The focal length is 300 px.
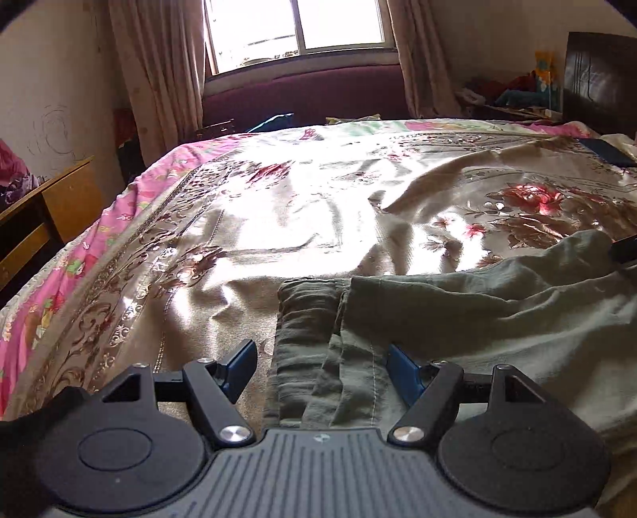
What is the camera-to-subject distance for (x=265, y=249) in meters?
0.296

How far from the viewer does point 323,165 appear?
1.695 feet

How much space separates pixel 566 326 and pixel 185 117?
216.2 centimetres

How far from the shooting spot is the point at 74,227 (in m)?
0.845

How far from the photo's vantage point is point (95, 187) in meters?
0.971

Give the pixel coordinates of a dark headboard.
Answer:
[597, 80]

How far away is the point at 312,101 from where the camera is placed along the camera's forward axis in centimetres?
172.6

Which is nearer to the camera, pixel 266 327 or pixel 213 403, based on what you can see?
pixel 213 403

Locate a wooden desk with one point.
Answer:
(47, 207)

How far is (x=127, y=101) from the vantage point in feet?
5.239

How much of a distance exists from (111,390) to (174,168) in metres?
0.886

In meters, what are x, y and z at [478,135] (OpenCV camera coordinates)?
(0.427, -0.379, 0.648)

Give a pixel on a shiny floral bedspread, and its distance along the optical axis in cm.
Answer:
(259,222), 35.5 cm

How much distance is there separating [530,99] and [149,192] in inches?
74.45

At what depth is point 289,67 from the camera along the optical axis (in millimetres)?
1684

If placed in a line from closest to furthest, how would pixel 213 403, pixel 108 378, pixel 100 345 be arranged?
1. pixel 213 403
2. pixel 108 378
3. pixel 100 345

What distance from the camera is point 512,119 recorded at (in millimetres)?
1195

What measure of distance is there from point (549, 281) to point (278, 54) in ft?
7.866

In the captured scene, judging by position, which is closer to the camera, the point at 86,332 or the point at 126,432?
the point at 126,432

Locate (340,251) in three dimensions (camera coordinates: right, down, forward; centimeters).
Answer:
(1.9, -2.3, 27.2)
